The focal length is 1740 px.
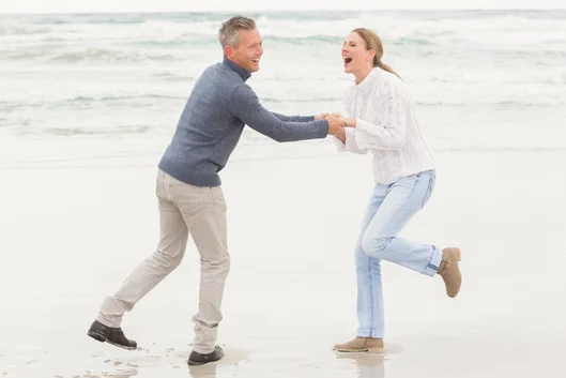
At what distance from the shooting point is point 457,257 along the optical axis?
8.90 meters

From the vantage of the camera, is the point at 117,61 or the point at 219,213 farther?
the point at 117,61

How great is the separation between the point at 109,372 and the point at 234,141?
126cm

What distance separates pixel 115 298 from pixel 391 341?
145cm

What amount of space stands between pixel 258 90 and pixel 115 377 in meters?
25.5

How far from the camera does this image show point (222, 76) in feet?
26.7

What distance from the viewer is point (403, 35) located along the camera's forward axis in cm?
4715

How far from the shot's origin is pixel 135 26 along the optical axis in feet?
151

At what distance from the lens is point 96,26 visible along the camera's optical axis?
46495 millimetres

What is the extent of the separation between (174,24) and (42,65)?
30.0 ft

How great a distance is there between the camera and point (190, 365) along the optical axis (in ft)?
26.9

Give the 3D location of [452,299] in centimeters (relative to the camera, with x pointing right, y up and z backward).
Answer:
(99, -65, -1019)

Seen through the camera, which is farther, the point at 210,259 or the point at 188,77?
the point at 188,77

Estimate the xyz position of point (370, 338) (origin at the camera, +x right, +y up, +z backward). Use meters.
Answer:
(0.44, -0.74, -8.64)

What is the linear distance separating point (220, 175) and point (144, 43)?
83.8 feet

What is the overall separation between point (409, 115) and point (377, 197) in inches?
20.8

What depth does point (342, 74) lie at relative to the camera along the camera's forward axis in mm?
37116

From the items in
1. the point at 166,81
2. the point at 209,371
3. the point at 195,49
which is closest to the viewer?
the point at 209,371

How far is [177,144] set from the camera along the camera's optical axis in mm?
8242

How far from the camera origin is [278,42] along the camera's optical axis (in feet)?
144

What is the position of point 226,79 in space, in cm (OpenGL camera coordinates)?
(-26, 51, -811)

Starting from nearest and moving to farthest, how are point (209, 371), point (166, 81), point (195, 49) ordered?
1. point (209, 371)
2. point (166, 81)
3. point (195, 49)

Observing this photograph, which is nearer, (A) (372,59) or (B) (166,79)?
(A) (372,59)
